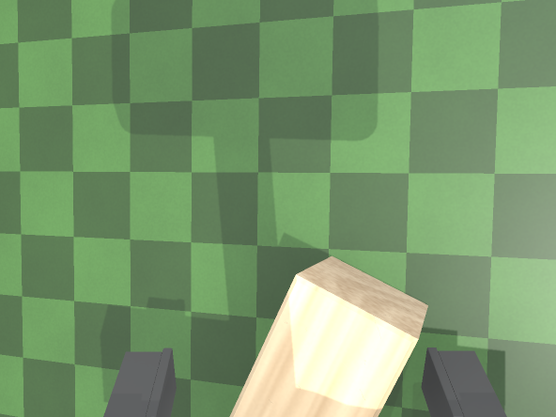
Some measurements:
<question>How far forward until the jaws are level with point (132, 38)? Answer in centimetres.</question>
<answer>7.2cm along the approach axis.</answer>
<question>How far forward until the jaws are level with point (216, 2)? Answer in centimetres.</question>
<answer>6.7cm along the approach axis.</answer>
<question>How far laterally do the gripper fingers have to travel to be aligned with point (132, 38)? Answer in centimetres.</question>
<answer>From here, 5.0cm to the left.</answer>
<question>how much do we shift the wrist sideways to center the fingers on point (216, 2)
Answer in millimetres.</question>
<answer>For point (216, 2): 23mm to the left.</answer>
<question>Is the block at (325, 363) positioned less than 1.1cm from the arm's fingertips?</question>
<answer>No</answer>
